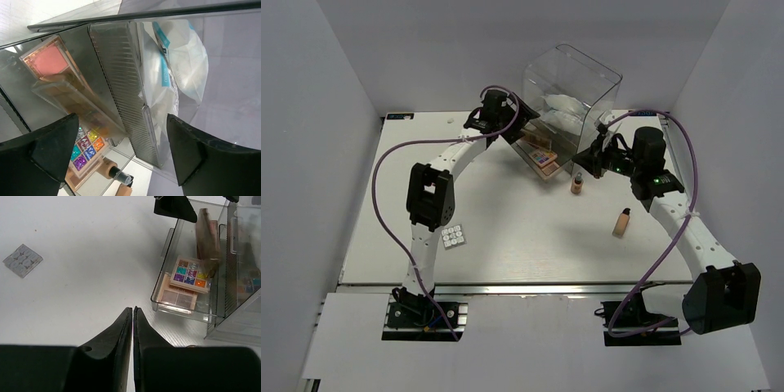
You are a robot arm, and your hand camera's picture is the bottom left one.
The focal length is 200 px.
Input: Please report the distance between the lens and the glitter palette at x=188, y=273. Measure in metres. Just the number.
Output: 0.37
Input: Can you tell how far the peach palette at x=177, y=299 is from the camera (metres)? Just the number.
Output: 0.36
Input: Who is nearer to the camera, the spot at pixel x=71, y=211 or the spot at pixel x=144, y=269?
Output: spot at pixel x=144, y=269
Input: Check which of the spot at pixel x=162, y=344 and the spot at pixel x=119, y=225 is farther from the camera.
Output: spot at pixel x=119, y=225
